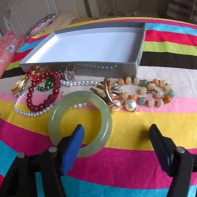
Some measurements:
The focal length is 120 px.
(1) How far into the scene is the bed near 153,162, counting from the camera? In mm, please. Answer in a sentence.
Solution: The bed near 153,162 lies at roughly 97 mm from the camera.
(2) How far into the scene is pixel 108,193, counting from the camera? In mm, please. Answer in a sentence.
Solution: Pixel 108,193 lies at roughly 90 mm from the camera.
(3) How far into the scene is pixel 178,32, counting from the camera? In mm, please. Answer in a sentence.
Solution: Pixel 178,32 lies at roughly 221 mm from the camera.
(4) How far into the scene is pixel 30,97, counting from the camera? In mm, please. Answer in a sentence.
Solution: Pixel 30,97 lies at roughly 196 mm from the camera.
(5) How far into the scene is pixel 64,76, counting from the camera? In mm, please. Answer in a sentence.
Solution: Pixel 64,76 lies at roughly 192 mm from the camera.
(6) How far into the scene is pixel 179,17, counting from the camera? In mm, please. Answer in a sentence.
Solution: Pixel 179,17 lies at roughly 444 mm from the camera.
